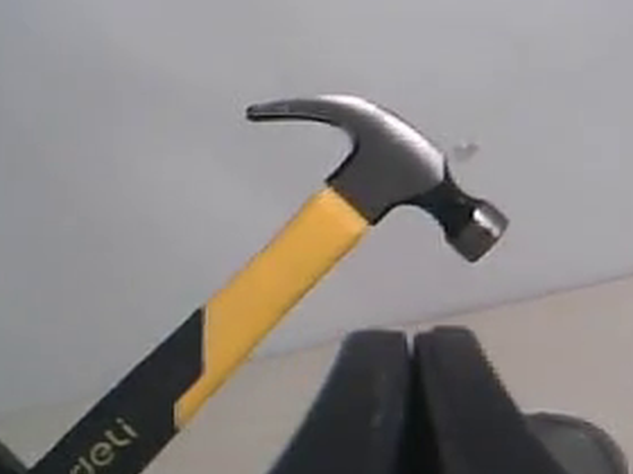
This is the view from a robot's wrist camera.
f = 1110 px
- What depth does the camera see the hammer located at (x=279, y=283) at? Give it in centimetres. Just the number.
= 40.1
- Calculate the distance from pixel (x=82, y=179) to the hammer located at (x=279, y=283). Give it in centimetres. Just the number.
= 58.7
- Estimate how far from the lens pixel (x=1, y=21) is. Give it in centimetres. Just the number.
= 90.2
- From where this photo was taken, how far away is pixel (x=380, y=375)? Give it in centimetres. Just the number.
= 10.4
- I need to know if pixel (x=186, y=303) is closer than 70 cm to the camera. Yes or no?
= No
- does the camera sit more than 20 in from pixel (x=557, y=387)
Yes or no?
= Yes
